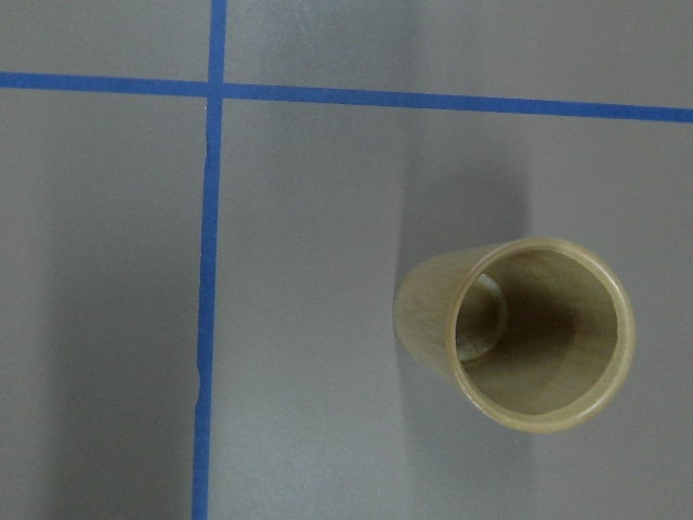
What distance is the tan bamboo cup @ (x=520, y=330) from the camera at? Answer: Depth: 318 millimetres.
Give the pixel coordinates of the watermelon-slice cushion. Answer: This photo doesn't show any watermelon-slice cushion.
